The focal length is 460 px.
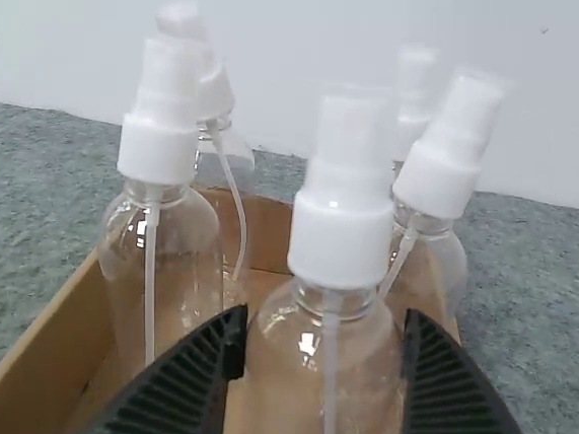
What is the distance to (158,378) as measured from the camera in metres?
0.095

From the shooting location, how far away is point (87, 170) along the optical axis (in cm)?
34.4

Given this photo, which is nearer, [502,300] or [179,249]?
[179,249]

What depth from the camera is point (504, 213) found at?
1.088ft

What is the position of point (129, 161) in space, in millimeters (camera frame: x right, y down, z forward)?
(-45, -16, 131)

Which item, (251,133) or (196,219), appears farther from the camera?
(251,133)

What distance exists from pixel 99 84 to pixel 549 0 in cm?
34.3

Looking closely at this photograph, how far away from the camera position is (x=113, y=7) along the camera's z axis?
365 millimetres

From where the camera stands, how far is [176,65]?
0.124 meters

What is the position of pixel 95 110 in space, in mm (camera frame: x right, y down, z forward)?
(-167, -92, 405)

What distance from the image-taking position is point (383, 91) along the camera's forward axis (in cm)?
34.9

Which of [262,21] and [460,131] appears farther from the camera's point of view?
[262,21]

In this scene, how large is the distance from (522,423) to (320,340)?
5.55 inches

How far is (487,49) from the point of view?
12.47 inches

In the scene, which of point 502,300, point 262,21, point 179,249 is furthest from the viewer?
point 262,21

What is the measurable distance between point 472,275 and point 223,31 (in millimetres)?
252

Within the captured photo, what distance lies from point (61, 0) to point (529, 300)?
403 mm

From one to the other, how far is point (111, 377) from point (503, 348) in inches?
7.39

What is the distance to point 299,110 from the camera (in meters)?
0.372

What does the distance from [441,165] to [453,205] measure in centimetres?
1.3

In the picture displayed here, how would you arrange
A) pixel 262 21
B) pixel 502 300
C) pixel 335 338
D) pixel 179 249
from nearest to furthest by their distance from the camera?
pixel 335 338, pixel 179 249, pixel 502 300, pixel 262 21

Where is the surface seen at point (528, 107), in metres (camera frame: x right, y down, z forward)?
(0.173, -0.079, 0.329)

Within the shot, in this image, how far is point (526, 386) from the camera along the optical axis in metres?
0.210
